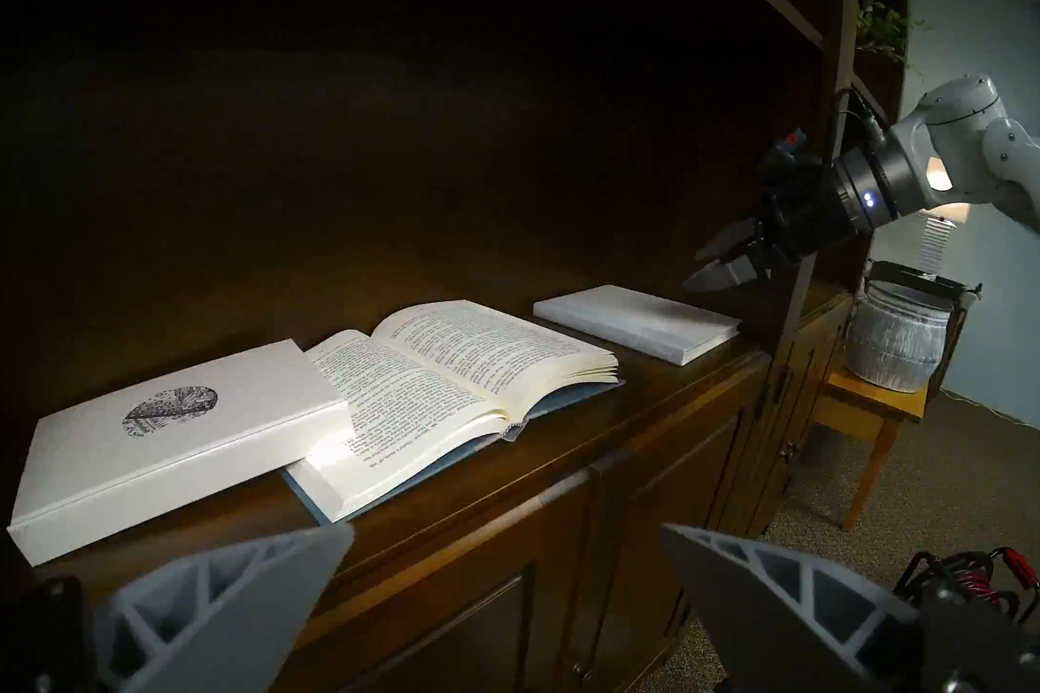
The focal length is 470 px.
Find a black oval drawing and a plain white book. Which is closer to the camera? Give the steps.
Black oval drawing: at (178, 404), depth ≈ 34.1 cm
Plain white book: at (662, 328), depth ≈ 61.3 cm
Comparison: 34.1 < 61.3
Closer: black oval drawing
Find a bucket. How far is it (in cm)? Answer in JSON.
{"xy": [898, 331], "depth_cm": 117.0}
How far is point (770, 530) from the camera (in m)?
1.383
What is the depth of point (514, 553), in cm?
34.9
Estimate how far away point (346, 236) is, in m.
0.474
